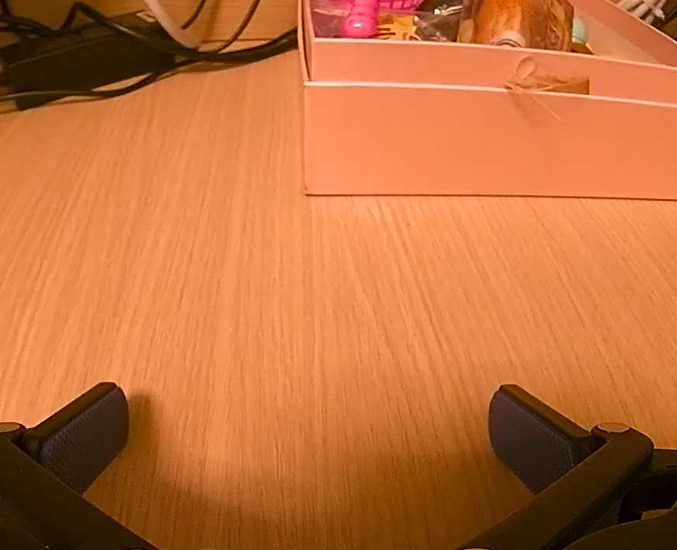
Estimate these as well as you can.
Which one is deeper in the image, the point at x=279, y=259 or the point at x=201, y=528? The point at x=279, y=259.
Which would the camera see as farther away: the point at x=100, y=96 or the point at x=79, y=184? The point at x=100, y=96.
How do the point at x=421, y=446 and the point at x=173, y=326 compare, which is closer to the camera? The point at x=421, y=446.
Estimate the camera's range to the point at x=278, y=485. Approximately 14.4 cm.
